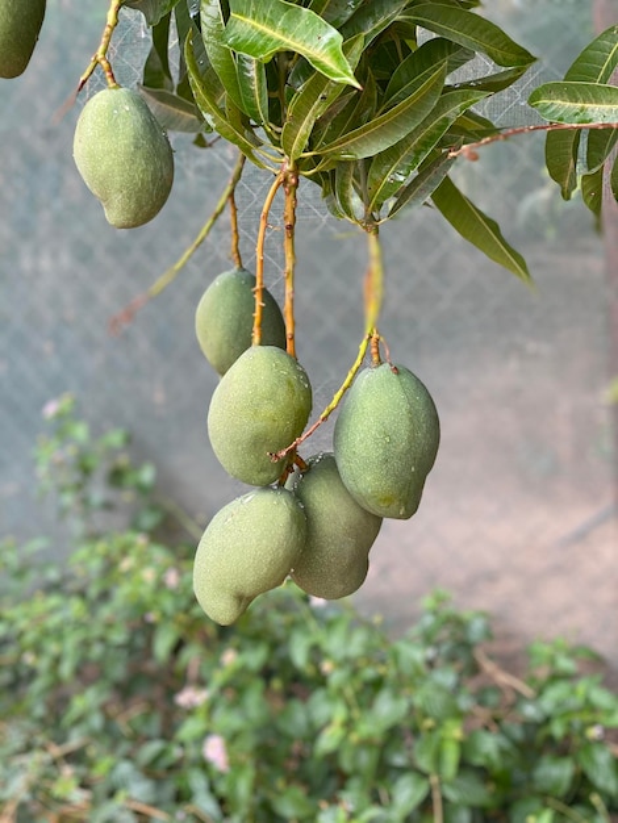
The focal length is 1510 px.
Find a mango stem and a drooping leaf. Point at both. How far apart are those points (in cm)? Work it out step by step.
Mango stem: at (289, 253), depth ≈ 103.8 cm
Drooping leaf: at (213, 101), depth ≈ 106.5 cm
Gap in the image plane ≈ 12.2 cm
Depth gap = 106.5 − 103.8 = 2.7 cm
Total distance = √(gap in the image plane² + depth gap²) = √(12.2² + 2.7²) = 12.5 cm
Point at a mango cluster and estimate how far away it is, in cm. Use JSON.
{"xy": [325, 484], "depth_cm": 107.4}
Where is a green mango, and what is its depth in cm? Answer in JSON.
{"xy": [387, 441], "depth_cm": 103.2}
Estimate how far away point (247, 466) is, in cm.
104.8
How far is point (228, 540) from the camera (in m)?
1.054
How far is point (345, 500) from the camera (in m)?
1.068
